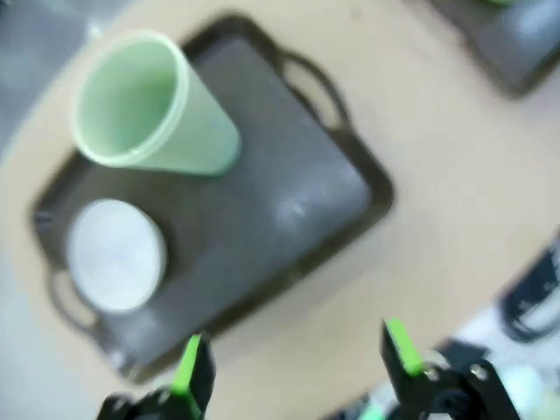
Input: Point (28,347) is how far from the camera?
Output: 13.2 inches
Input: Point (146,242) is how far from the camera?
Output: 11.9 inches
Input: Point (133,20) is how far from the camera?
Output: 12.3 inches
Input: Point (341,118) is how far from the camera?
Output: 12.2 inches
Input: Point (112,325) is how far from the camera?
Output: 12.6 inches
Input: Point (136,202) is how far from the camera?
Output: 12.4 inches
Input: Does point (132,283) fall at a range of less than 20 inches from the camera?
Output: yep
